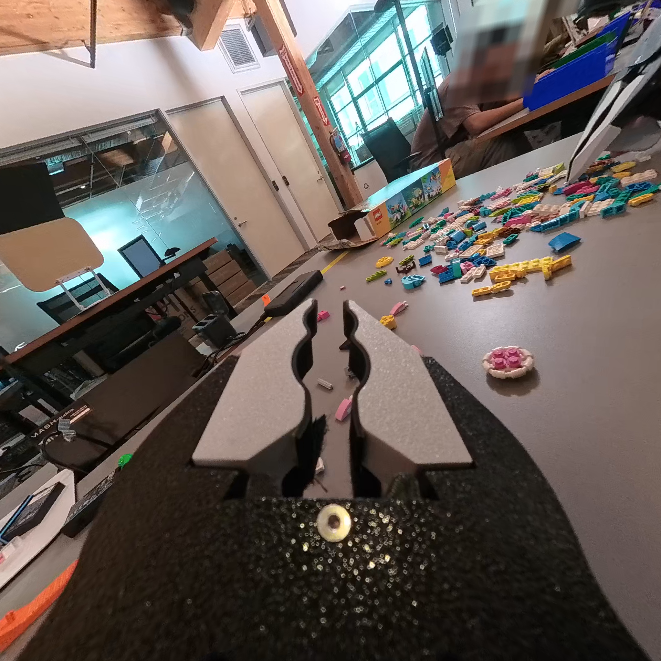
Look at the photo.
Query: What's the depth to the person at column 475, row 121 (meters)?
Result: 1.593 meters.
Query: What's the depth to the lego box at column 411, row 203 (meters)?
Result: 0.617 meters.
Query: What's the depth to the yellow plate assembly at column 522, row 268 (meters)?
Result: 0.259 meters.
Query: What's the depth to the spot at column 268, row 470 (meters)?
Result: 0.067 meters.
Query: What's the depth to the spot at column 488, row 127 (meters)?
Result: 1.598 meters.
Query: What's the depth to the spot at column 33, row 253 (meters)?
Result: 1.147 meters.
